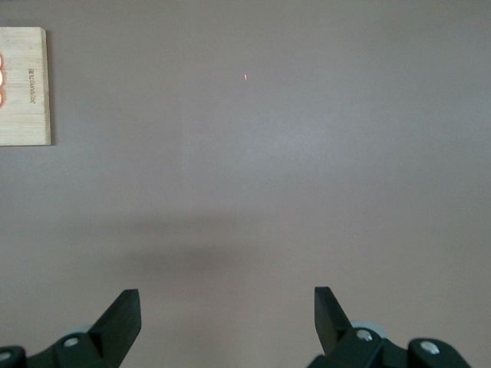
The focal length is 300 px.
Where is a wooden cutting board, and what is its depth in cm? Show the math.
Location: (24, 103)
Edge pixels: (25, 27), (25, 145)
Span in pixels = 145 - 27 = 118 px
Physical span ≈ 23.7 cm
Distance from the camera = focal length · physical span / span in pixels = 300 · 23.7 / 118 = 60.3 cm
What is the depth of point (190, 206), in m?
0.634
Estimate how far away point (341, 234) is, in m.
0.640
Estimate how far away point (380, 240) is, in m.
0.641
